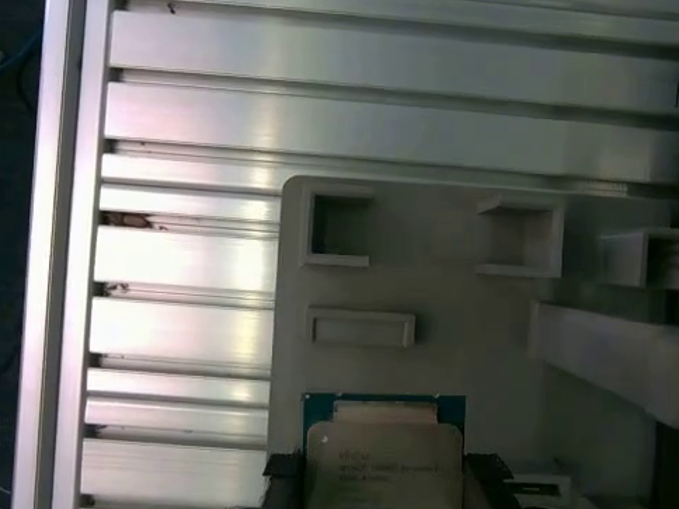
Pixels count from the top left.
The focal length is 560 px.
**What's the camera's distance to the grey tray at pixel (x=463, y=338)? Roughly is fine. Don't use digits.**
thirty centimetres

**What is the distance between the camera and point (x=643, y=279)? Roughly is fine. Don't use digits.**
twenty-seven centimetres

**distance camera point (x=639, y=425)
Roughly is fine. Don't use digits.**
thirty centimetres

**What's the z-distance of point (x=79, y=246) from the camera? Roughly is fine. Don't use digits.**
thirty-one centimetres

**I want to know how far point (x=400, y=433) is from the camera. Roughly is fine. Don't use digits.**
fifteen centimetres

